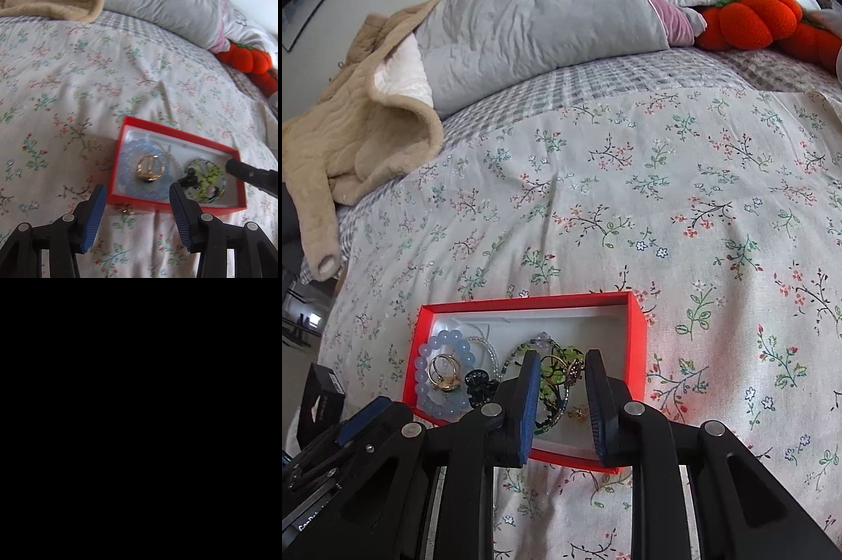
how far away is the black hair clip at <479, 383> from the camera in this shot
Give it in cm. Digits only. 16.6
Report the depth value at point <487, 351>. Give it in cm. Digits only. 18.6
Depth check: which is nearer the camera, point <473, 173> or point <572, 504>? point <572, 504>
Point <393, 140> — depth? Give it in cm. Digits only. 56.0
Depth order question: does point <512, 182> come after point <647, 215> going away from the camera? yes
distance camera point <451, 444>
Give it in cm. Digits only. 6.5
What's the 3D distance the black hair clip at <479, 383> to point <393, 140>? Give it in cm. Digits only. 73.7
